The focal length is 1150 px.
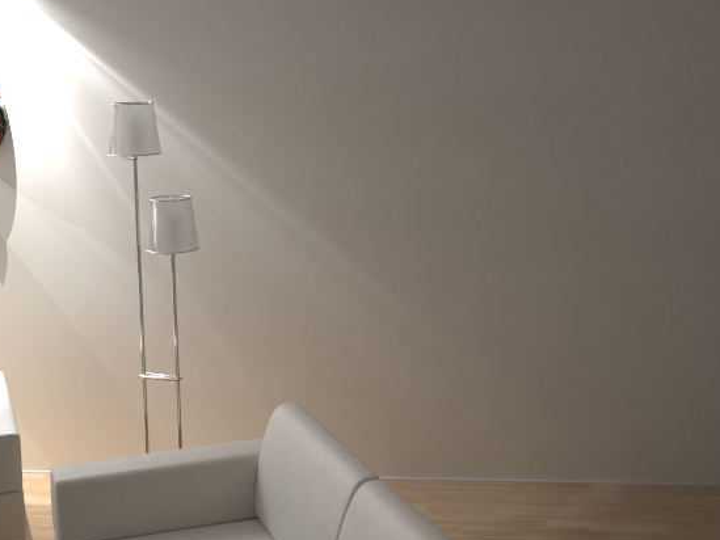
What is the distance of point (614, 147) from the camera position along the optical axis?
4725 millimetres

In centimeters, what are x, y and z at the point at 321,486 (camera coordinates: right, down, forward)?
(-10, 58, 316)

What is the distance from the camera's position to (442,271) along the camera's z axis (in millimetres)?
4871

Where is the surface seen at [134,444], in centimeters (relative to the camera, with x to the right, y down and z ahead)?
(-100, 77, 511)

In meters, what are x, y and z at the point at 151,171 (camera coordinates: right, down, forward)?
(-0.90, -0.42, 4.87)

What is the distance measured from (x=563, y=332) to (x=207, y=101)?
1777mm

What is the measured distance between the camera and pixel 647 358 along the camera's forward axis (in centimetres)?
488

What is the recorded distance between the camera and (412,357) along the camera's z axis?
16.2ft

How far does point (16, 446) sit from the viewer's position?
154 inches

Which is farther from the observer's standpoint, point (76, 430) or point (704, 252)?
point (76, 430)

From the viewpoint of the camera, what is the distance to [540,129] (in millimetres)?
4731

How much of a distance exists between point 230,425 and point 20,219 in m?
1.29

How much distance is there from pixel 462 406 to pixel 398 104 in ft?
4.31

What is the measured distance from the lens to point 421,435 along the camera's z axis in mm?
5006

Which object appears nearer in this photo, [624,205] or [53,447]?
[624,205]

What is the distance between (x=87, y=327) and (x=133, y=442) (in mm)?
551

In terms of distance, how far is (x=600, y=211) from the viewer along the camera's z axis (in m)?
4.78

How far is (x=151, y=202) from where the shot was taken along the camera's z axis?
14.0 ft

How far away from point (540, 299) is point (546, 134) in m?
0.69

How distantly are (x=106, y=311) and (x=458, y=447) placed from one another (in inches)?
64.0

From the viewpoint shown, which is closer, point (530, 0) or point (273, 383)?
point (530, 0)
